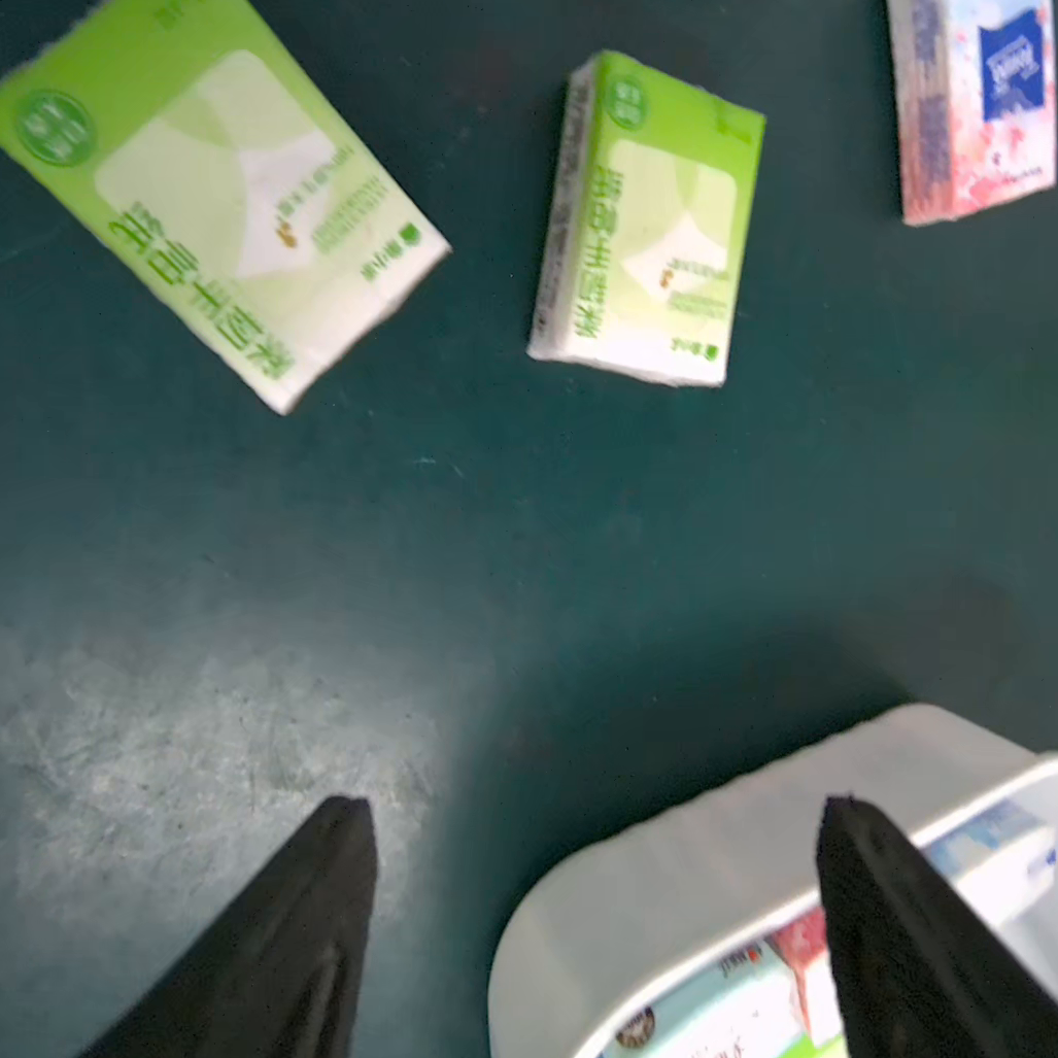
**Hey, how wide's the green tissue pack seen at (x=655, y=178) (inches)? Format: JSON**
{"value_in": 2.1}

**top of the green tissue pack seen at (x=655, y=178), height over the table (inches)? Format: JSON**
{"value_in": 1.1}

